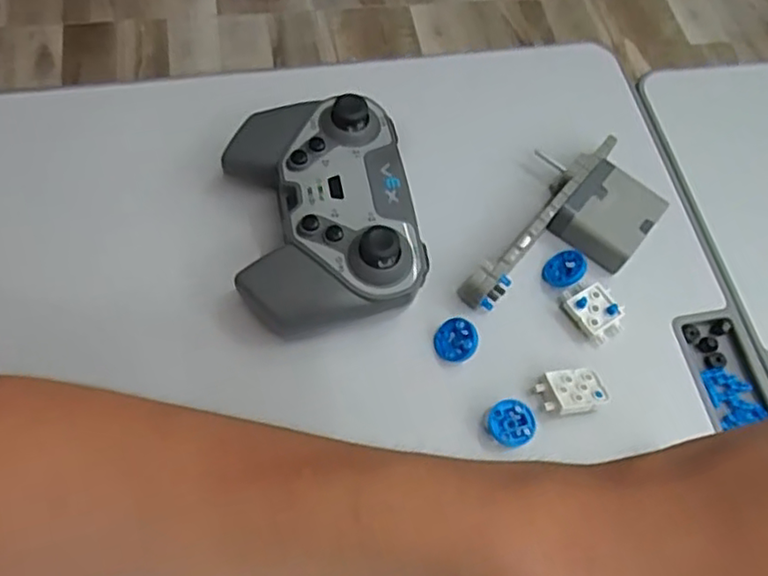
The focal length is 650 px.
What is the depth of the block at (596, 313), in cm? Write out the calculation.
Opposite edges: (571, 289), (612, 335)
Physical size ≈ 3.6 cm
Size in pixels = √((612 - 571)² + (335 - 289)²) = 62 px
Distance = focal length · physical size / size in pixels = 650 · 3.6 / 62 = 37.7 cm
